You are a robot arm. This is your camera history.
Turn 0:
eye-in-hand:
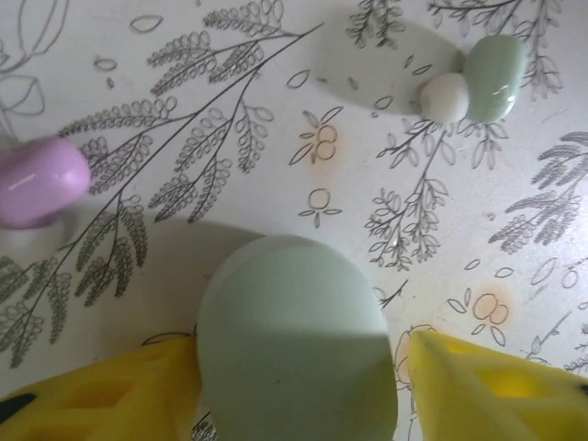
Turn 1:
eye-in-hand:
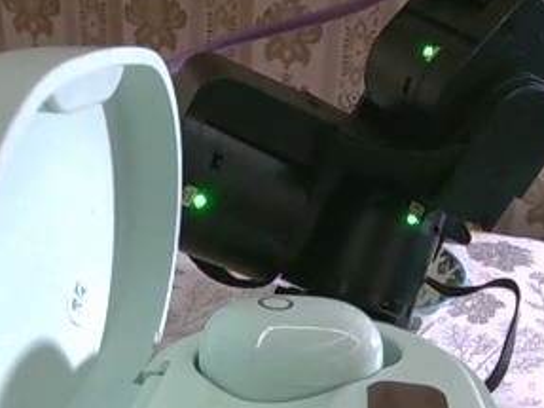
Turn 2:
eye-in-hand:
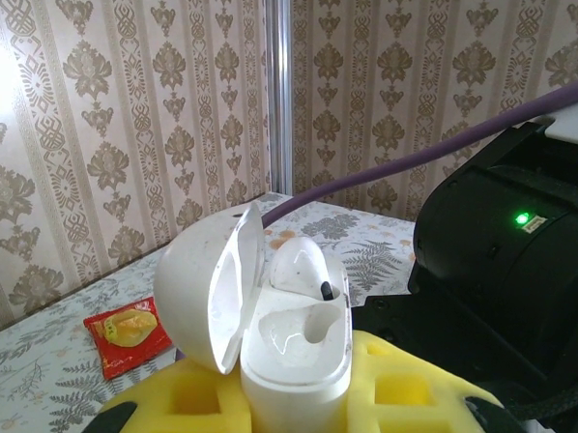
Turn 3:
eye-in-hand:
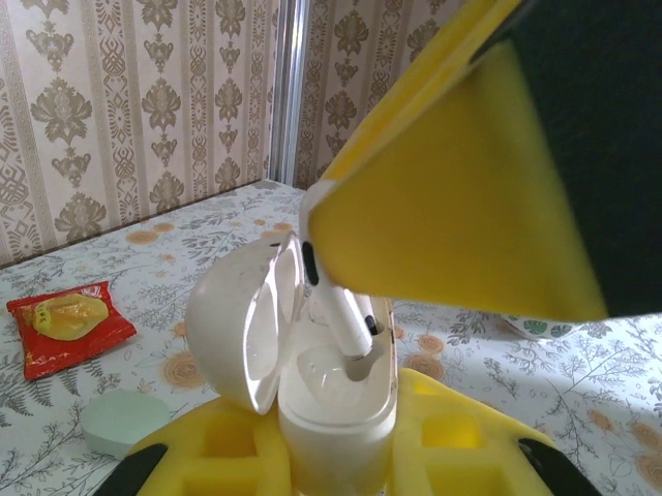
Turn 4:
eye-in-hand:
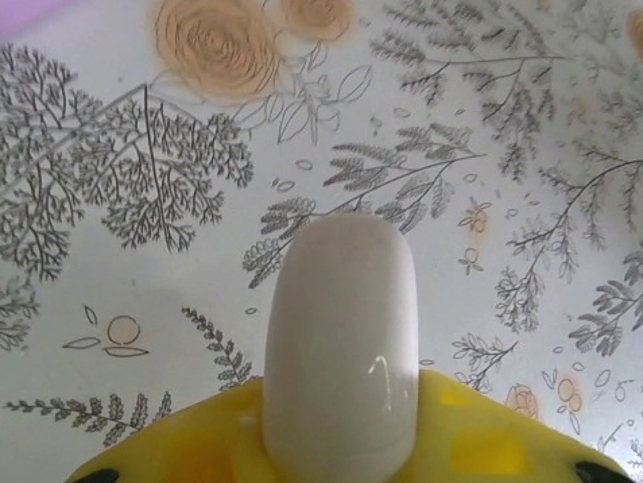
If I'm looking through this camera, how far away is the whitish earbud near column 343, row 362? The scene depth at the whitish earbud near column 343, row 362 is 6.3 centimeters.
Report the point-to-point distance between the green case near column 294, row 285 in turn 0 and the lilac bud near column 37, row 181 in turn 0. The Euclidean distance from the green case near column 294, row 285 in turn 0 to the lilac bud near column 37, row 181 in turn 0 measures 5.5 centimeters.
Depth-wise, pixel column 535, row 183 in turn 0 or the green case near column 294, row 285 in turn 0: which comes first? In the comparison between pixel column 535, row 183 in turn 0 and the green case near column 294, row 285 in turn 0, the closer to the camera is the green case near column 294, row 285 in turn 0.
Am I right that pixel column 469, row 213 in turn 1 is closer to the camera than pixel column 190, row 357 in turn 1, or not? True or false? false
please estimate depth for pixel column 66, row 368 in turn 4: From where the picture was taken, pixel column 66, row 368 in turn 4 is about 12.6 centimeters away.
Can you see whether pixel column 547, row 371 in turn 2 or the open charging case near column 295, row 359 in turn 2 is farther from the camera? When pixel column 547, row 371 in turn 2 and the open charging case near column 295, row 359 in turn 2 are compared by camera distance, the farther is pixel column 547, row 371 in turn 2.
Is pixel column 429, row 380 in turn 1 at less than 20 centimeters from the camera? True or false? true
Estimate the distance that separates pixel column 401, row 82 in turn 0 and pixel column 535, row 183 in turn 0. The Euclidean distance from pixel column 401, row 82 in turn 0 to pixel column 535, row 183 in turn 0 measures 5.4 centimeters.
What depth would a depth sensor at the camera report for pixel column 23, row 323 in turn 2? Pixel column 23, row 323 in turn 2 appears at a camera distance of 48.0 centimeters.
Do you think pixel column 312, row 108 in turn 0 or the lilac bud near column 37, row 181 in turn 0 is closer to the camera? Out of pixel column 312, row 108 in turn 0 and the lilac bud near column 37, row 181 in turn 0, closest to the camera is the lilac bud near column 37, row 181 in turn 0.
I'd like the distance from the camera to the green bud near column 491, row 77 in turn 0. The camera is separated from the green bud near column 491, row 77 in turn 0 by 8.8 centimeters.
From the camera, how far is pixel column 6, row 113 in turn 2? The z-distance from the camera to pixel column 6, row 113 in turn 2 is 44.4 centimeters.
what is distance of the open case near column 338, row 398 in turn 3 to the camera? The scene depth at the open case near column 338, row 398 in turn 3 is 6.5 centimeters.
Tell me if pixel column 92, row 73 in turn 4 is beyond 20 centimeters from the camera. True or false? false
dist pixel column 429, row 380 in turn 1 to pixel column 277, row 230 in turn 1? Pixel column 429, row 380 in turn 1 and pixel column 277, row 230 in turn 1 are 17.2 centimeters apart.
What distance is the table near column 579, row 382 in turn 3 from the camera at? The depth of the table near column 579, row 382 in turn 3 is 40.6 centimeters.
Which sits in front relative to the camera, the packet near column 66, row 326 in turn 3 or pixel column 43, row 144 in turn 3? In the comparison between the packet near column 66, row 326 in turn 3 and pixel column 43, row 144 in turn 3, the closer to the camera is the packet near column 66, row 326 in turn 3.
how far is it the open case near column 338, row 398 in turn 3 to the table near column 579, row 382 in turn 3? Measured in 3D, the distance from the open case near column 338, row 398 in turn 3 to the table near column 579, row 382 in turn 3 is 43.7 centimeters.
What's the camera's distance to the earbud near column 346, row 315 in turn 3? Along the camera's viewing axis, the earbud near column 346, row 315 in turn 3 is 7.1 centimeters out.
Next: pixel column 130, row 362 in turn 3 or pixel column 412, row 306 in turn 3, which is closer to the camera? In the comparison between pixel column 130, row 362 in turn 3 and pixel column 412, row 306 in turn 3, the closer to the camera is pixel column 130, row 362 in turn 3.
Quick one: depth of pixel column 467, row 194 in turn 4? Measured from the camera, pixel column 467, row 194 in turn 4 is 19.7 centimeters away.
